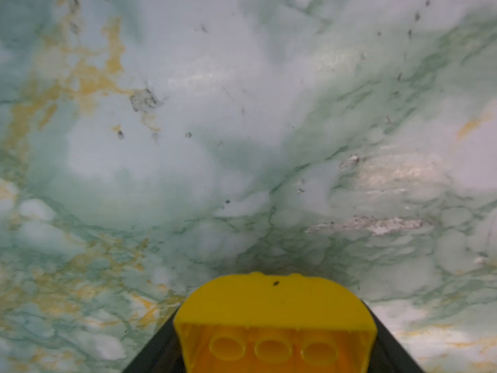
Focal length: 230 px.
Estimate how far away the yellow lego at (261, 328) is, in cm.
7.4
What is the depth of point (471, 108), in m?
0.07
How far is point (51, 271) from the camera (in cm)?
11.2
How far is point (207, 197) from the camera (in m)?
0.09
